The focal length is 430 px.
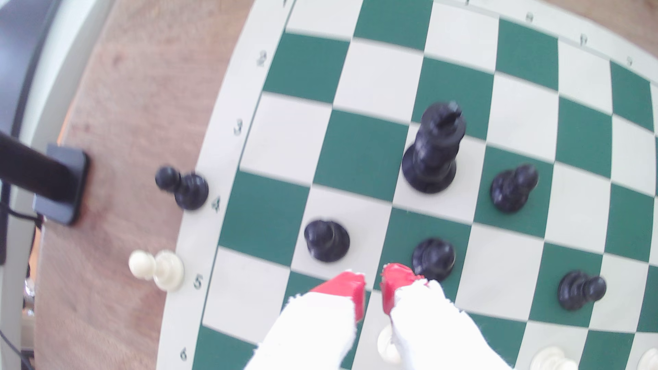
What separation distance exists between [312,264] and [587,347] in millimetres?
144

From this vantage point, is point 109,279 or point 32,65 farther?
point 32,65

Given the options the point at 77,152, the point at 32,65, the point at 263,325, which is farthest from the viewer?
the point at 32,65

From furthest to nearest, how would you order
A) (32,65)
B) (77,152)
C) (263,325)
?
(32,65)
(77,152)
(263,325)

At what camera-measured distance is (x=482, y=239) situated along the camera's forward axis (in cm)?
18.1

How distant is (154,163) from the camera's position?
20.4 centimetres

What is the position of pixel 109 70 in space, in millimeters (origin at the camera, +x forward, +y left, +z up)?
(220, 151, 80)

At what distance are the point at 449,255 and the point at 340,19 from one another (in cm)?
13.4

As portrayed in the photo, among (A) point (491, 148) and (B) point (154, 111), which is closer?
(A) point (491, 148)

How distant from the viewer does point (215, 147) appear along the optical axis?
0.659 feet

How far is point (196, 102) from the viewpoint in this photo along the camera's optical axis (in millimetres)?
208

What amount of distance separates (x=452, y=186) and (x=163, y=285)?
0.144 metres

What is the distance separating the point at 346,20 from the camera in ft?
0.677

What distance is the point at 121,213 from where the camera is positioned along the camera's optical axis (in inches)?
7.91

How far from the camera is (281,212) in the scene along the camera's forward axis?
0.628ft

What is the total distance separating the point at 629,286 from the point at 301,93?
0.651 ft

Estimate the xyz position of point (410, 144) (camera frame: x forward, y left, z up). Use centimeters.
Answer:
(18.8, -2.9, 2.2)

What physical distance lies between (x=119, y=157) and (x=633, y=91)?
0.994 feet

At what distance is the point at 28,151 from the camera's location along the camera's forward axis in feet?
0.551

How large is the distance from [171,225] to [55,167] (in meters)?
0.092

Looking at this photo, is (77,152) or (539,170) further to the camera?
(77,152)

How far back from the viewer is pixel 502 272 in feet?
0.580

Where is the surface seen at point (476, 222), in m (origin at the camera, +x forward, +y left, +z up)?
(0.183, -0.059, -0.013)
